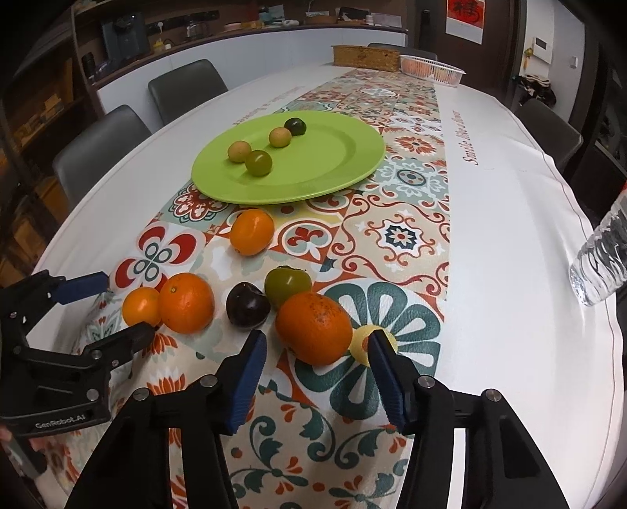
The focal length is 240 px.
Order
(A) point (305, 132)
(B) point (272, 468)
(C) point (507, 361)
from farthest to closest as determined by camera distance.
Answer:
(A) point (305, 132) > (C) point (507, 361) > (B) point (272, 468)

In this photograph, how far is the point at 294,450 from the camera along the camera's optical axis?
0.105 m

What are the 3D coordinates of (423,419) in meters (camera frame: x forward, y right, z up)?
(0.059, 0.033, -0.046)

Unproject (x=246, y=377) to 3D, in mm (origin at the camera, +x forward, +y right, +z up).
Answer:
(85, -28, -42)

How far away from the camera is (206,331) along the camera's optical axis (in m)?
0.147

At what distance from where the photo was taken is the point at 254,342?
4.06 inches

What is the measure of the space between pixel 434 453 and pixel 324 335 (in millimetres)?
73

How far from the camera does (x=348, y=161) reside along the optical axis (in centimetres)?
22.7

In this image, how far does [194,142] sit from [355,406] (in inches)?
16.66

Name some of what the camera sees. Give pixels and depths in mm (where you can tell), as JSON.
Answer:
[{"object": "small orange", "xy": [141, 306], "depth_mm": 132}, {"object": "dark-speckled orange", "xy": [314, 327], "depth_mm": 110}, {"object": "green plate", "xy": [333, 165], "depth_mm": 235}, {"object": "bigger orange", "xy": [186, 302], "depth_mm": 127}, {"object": "water bottle", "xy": [602, 270]}, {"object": "yellow fruit", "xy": [363, 345]}]

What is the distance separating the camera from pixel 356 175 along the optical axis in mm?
199

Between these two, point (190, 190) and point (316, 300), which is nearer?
point (316, 300)

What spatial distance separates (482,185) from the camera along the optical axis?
22.8cm

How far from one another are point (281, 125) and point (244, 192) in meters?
0.164

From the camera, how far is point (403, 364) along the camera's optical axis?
0.086 m

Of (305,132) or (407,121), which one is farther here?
(407,121)

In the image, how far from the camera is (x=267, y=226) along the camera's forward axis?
0.168m

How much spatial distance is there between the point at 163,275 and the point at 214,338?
0.080 meters
